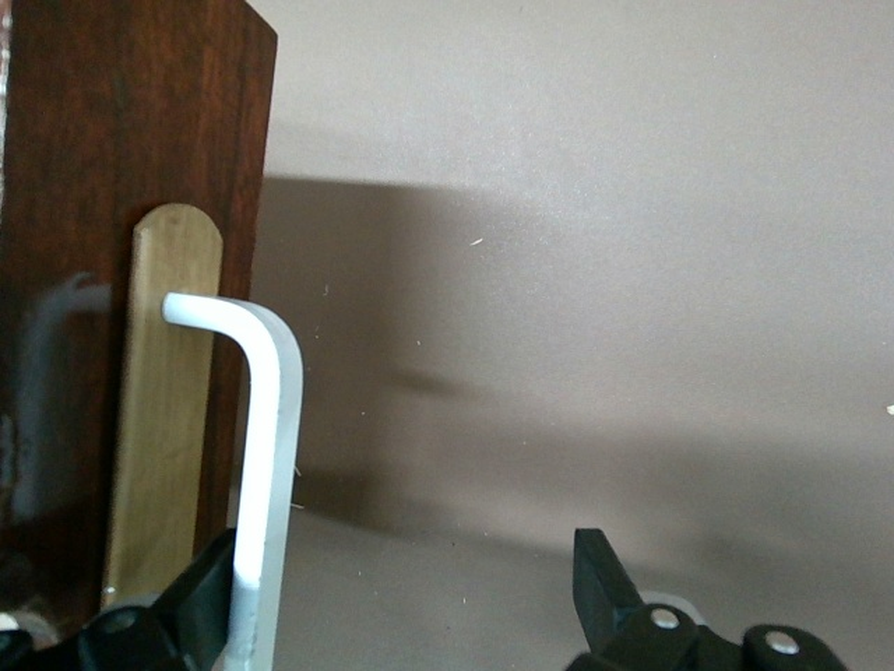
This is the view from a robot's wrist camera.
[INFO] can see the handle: yes
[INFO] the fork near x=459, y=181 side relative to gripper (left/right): fork not found
